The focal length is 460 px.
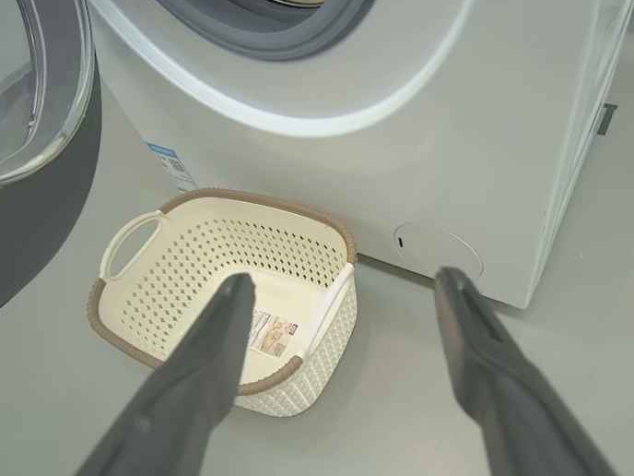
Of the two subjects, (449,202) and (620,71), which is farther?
(620,71)

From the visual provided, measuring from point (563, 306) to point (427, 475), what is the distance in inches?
9.64

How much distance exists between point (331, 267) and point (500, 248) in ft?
0.677

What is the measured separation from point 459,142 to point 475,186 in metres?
0.048

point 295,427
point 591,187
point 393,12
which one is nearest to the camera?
point 393,12

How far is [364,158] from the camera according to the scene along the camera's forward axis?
44.2 centimetres

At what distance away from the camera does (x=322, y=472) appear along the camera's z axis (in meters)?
0.470

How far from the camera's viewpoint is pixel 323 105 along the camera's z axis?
0.442 m

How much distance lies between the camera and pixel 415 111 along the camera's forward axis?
1.184 feet

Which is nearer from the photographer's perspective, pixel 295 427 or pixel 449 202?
pixel 449 202

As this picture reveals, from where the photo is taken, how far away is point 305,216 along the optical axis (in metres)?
0.526

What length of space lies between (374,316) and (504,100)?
1.082 ft

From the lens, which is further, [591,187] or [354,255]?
[591,187]

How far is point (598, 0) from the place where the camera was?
0.232 meters

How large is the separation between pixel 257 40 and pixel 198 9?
0.231 feet

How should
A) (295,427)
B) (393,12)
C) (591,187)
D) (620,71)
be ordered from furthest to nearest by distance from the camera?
(620,71) → (591,187) → (295,427) → (393,12)

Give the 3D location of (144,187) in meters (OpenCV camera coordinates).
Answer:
(-0.317, -0.093, 0.854)

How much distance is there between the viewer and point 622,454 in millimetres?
411

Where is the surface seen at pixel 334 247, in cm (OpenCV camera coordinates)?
(1.9, 1.1, 52.0)

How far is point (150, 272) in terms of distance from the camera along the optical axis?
584 mm

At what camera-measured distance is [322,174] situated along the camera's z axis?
50.0 centimetres

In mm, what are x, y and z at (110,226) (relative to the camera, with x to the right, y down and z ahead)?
(-356, -20, 804)

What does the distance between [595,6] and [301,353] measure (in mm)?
330
